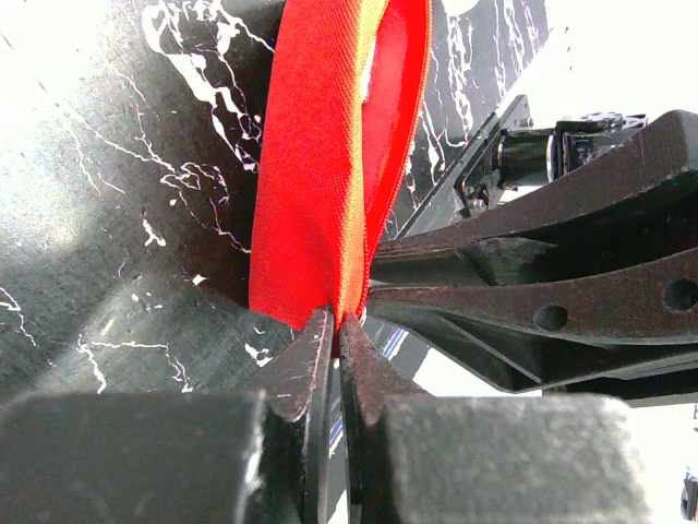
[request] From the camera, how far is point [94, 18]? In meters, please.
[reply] 0.181
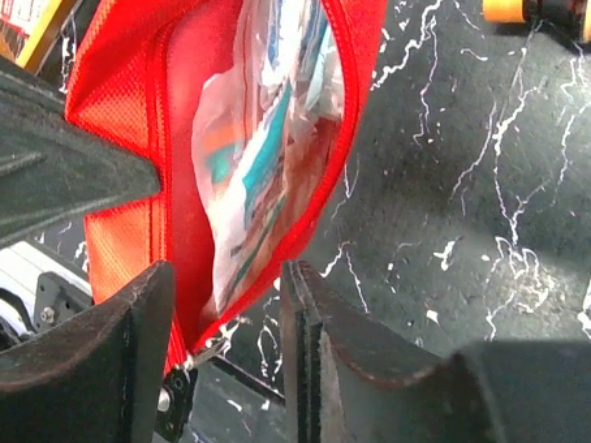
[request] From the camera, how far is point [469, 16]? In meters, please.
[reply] 0.256
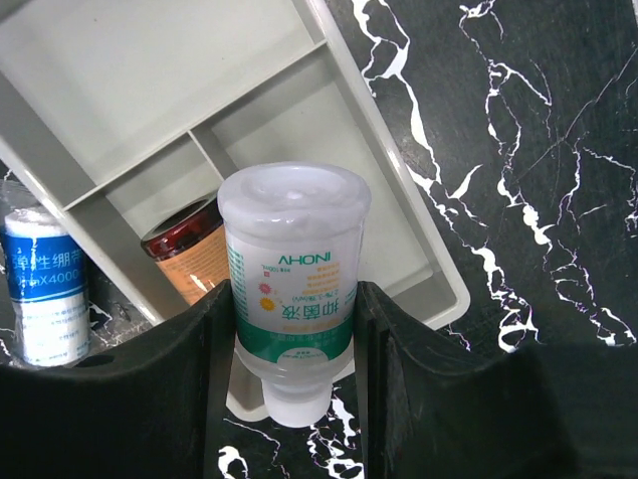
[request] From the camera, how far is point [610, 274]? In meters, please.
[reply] 0.245
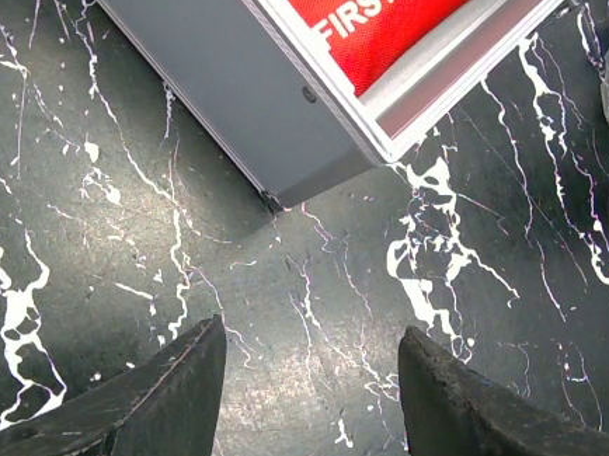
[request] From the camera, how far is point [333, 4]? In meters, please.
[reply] 0.258
